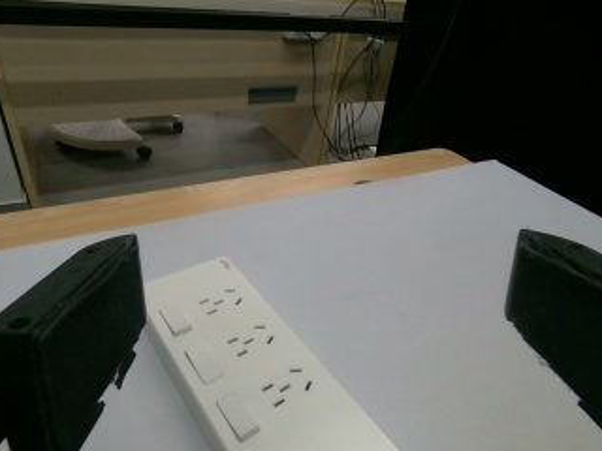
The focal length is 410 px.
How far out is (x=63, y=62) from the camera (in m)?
1.157

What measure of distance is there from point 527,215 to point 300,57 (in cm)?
121.1

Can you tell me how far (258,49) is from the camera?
1.444 m

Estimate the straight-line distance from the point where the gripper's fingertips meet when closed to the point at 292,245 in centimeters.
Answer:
31.6

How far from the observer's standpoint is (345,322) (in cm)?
35.2

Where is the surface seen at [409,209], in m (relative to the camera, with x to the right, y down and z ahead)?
(0.137, -0.020, 0.525)

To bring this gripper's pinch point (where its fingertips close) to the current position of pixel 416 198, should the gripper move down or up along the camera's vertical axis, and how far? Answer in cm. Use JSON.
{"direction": "up", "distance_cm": 4.4}

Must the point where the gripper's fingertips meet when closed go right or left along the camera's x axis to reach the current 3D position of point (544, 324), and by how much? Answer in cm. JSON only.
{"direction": "right", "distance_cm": 4.5}

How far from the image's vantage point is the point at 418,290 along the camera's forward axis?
0.400m

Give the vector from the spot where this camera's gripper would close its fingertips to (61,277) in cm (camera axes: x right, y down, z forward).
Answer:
(-4.8, 0.2, -4.2)

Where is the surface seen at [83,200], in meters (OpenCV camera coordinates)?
(-0.798, -0.093, 1.461)

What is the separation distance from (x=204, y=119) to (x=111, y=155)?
619 millimetres

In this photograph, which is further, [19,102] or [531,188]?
[19,102]

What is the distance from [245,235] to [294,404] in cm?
21.1

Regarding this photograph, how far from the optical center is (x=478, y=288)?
41.7 centimetres

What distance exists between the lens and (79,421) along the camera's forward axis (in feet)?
0.219

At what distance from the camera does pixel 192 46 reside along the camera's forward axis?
1.317 m

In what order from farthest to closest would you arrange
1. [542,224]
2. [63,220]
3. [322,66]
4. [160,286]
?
[322,66]
[542,224]
[63,220]
[160,286]

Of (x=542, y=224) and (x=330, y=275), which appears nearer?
(x=330, y=275)

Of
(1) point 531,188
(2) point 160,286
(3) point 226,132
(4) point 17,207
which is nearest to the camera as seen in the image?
(2) point 160,286

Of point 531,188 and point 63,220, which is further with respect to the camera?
point 531,188

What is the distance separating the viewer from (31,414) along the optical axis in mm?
59

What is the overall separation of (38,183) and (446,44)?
155.4cm

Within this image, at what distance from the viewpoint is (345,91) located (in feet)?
5.743

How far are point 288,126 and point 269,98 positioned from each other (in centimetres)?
42.6

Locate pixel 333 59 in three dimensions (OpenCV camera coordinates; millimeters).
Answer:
(130, -662, 1628)

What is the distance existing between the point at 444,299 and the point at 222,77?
1271mm
